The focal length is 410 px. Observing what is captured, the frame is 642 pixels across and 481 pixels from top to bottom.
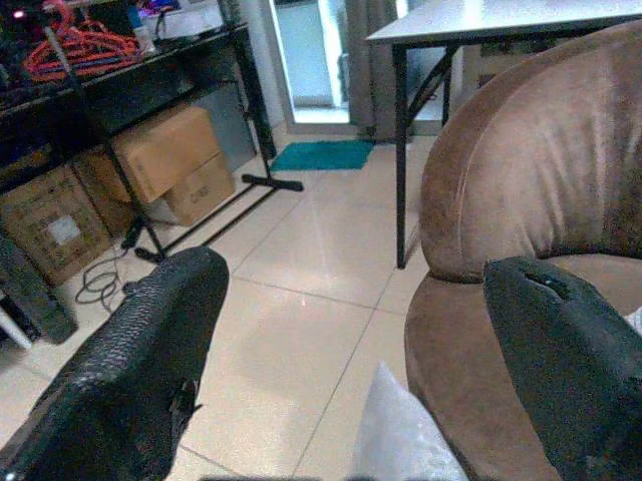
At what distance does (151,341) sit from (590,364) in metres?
0.070

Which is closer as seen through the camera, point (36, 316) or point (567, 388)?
point (567, 388)

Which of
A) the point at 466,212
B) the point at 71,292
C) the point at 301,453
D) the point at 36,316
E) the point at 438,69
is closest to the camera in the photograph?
the point at 466,212

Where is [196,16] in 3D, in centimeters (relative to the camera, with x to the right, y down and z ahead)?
(-48.9, -84.8, 151.6)

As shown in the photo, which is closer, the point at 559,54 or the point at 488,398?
the point at 488,398

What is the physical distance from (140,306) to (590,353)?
0.243ft

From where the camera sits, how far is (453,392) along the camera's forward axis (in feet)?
1.780

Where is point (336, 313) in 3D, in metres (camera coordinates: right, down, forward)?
(0.030, 0.204, 1.173)

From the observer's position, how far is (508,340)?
10.0 centimetres

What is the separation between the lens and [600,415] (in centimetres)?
6.3

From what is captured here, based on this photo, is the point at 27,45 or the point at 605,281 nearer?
the point at 605,281

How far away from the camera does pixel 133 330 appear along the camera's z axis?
64 mm

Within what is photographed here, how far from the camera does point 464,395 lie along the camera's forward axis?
0.533m

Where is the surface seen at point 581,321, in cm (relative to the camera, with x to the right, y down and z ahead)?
(4.4, 1.4, 7.0)

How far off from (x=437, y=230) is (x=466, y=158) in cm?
11.9

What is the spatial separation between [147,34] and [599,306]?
174.1cm

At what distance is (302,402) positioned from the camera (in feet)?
3.167

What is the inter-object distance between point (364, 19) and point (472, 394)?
1.565 meters

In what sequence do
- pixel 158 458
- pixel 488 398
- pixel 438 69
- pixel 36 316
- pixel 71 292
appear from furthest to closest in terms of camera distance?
1. pixel 71 292
2. pixel 36 316
3. pixel 438 69
4. pixel 488 398
5. pixel 158 458

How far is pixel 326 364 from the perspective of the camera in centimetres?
103.9

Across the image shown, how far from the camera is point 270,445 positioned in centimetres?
89.5

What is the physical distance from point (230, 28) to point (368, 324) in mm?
1322

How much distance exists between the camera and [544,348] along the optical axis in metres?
0.077
